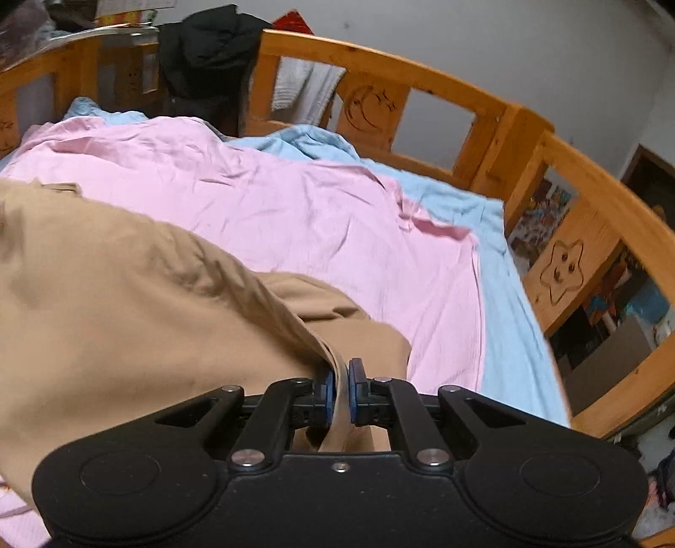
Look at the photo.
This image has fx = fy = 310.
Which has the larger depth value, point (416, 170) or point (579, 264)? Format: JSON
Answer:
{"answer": "point (416, 170)"}
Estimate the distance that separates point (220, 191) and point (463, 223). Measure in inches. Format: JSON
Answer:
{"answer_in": 15.6}
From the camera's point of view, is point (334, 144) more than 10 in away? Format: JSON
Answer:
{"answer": true}
